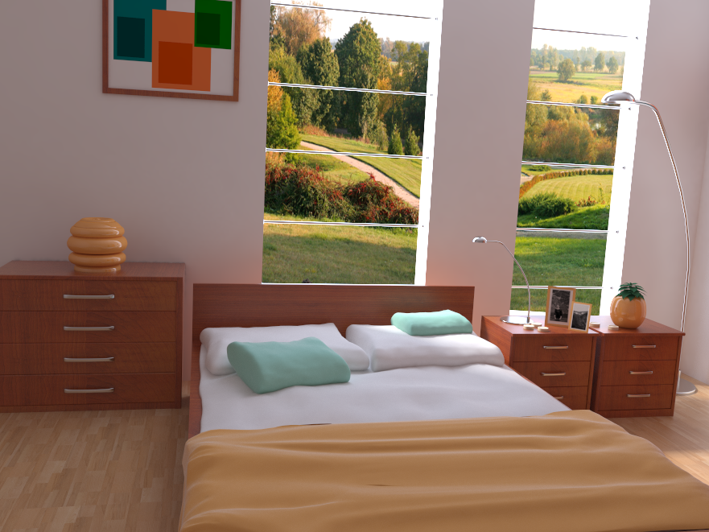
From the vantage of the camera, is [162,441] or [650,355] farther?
[650,355]

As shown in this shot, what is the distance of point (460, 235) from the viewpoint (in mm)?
3912

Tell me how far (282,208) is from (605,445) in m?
3.91

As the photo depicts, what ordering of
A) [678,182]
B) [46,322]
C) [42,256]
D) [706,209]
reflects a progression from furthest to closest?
[706,209]
[678,182]
[42,256]
[46,322]

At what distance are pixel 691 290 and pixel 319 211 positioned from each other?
2853mm

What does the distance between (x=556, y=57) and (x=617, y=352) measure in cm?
316

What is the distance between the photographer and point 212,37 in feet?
11.4

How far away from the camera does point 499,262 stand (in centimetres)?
398

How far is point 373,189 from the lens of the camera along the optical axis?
5.90 meters

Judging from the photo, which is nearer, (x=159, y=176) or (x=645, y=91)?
(x=159, y=176)

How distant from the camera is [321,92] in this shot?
5699mm

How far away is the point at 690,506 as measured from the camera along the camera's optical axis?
191 centimetres

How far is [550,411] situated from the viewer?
2.60 m

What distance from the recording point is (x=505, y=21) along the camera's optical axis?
3773 millimetres

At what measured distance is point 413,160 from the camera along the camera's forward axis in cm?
590

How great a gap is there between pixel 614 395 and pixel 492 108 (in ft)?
5.27

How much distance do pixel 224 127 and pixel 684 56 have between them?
2606 millimetres

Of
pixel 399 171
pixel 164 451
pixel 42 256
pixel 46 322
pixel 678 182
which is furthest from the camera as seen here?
pixel 399 171

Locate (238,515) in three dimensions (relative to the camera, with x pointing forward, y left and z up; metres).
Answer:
(1.71, 0.28, -0.59)

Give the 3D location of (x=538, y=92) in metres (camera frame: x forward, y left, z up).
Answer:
(5.82, -1.51, 1.42)

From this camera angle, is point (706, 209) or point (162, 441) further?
point (706, 209)

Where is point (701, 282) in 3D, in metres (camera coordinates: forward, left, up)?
(4.17, -2.03, -0.10)

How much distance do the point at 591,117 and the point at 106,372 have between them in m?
4.34
